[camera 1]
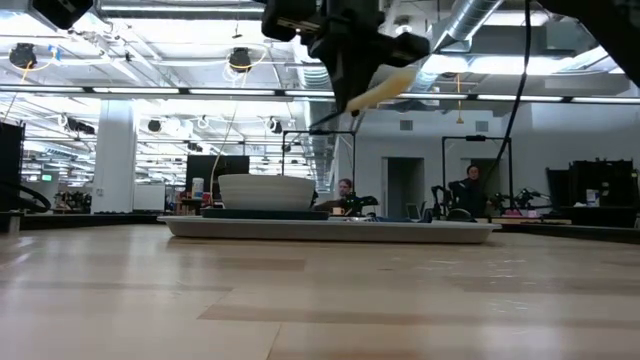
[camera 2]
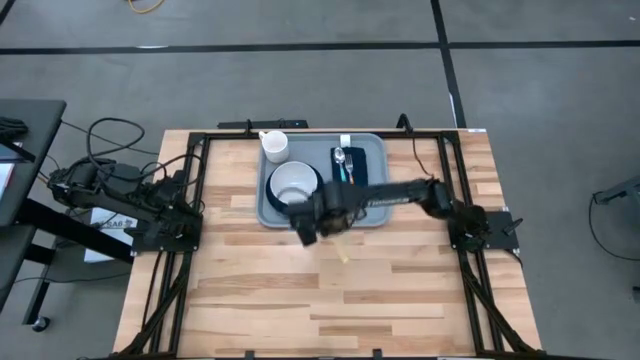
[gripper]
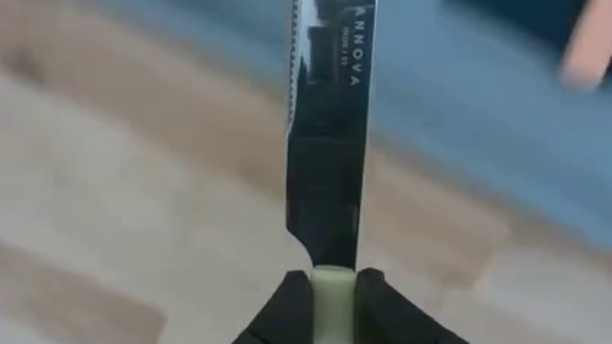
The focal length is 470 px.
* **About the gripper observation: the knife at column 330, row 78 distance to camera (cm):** 9.5
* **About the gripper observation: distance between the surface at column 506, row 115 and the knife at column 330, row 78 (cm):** 17.1
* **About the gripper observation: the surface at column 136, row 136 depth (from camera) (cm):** 23.6
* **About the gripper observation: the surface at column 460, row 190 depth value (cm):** 24.8
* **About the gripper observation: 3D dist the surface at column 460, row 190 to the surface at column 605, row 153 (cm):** 7.4
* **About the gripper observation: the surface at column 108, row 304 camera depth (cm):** 25.3
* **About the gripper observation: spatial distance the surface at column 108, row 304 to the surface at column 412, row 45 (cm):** 21.1
